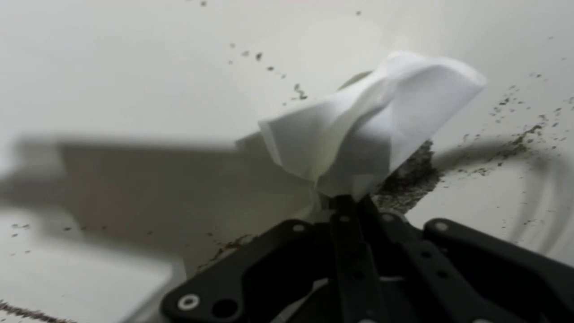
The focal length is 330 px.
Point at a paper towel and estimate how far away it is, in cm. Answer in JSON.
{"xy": [380, 121], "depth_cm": 13.0}
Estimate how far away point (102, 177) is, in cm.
13.4
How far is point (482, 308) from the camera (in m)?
0.074
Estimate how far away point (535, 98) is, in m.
0.166
